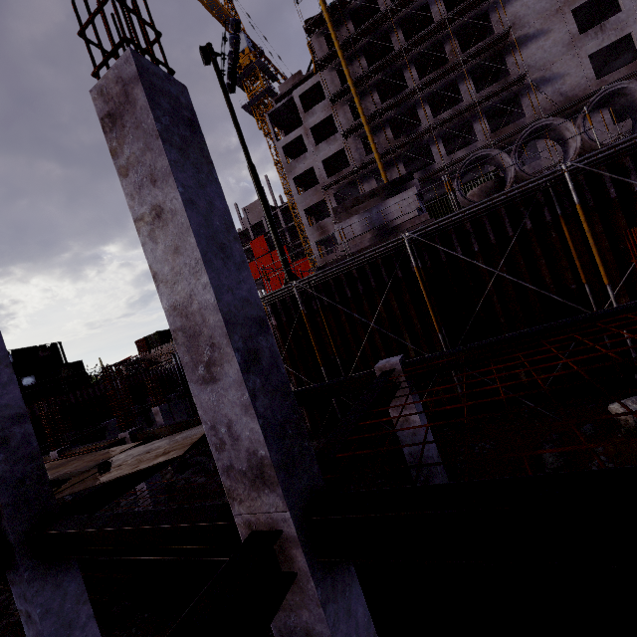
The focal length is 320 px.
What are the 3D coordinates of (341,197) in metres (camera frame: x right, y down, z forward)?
(2.92, -15.09, 39.75)

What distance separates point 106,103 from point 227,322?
224cm

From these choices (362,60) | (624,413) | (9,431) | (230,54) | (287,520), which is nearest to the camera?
(287,520)

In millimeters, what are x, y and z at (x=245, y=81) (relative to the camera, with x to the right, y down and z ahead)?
(-11671, -37871, 50812)

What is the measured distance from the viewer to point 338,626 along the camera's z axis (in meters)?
2.62

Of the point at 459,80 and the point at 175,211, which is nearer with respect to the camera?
the point at 175,211

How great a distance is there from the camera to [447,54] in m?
30.2

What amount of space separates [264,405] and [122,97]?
289 centimetres

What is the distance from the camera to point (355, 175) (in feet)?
114

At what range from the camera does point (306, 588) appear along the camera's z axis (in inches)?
101

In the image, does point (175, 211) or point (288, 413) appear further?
point (288, 413)

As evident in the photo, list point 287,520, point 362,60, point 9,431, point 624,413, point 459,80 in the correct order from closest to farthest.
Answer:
point 287,520, point 624,413, point 9,431, point 459,80, point 362,60

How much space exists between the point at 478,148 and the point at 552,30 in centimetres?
1005

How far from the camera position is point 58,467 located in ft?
31.3

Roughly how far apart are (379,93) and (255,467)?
42.6 metres

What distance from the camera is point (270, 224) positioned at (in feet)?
45.3

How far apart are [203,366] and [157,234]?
1209mm

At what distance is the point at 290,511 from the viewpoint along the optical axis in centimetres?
255

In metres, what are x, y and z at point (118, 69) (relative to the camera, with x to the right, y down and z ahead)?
(-1.69, -2.11, 2.70)

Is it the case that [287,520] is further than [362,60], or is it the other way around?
[362,60]

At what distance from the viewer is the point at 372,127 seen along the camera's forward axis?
33656 mm

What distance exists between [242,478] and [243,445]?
0.99 ft

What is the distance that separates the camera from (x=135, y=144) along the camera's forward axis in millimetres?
2727
